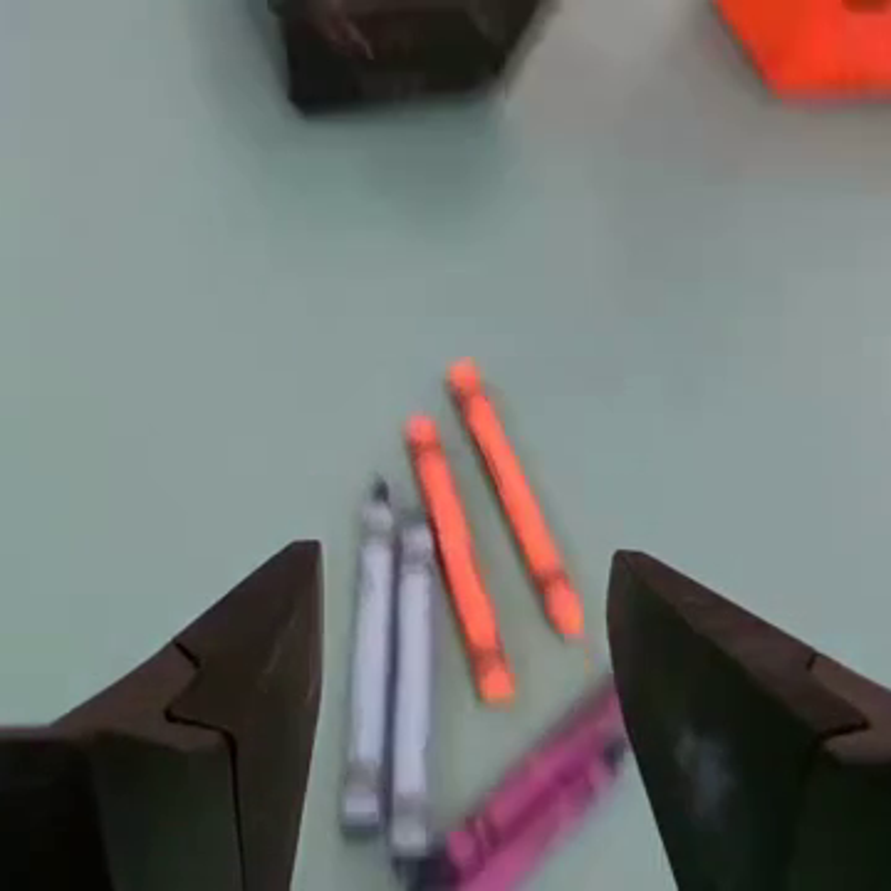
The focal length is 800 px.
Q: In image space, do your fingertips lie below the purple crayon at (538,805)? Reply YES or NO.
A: NO
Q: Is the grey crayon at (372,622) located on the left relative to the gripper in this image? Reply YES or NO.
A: YES
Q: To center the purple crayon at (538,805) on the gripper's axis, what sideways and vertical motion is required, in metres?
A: 0.020 m to the right, 0.077 m down
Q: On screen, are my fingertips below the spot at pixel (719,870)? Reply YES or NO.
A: NO
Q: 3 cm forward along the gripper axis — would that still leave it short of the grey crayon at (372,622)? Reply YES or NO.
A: YES
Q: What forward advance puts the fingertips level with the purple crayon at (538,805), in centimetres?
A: approx. 3.9 cm
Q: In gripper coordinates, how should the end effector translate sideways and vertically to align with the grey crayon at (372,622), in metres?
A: 0.017 m to the left, 0.050 m down
